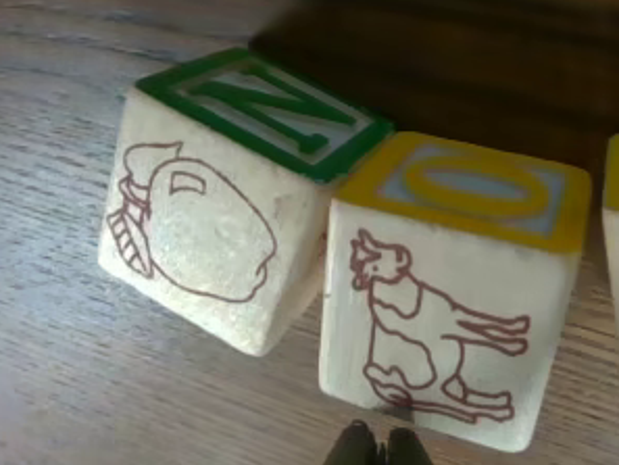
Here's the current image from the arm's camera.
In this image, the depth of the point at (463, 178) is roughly 8.7 cm.
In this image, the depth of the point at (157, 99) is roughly 8.8 cm.
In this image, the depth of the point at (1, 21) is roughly 13.2 cm.
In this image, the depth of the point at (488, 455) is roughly 12.6 cm.
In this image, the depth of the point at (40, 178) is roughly 14.5 cm.
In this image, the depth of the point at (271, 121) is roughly 9.2 cm.
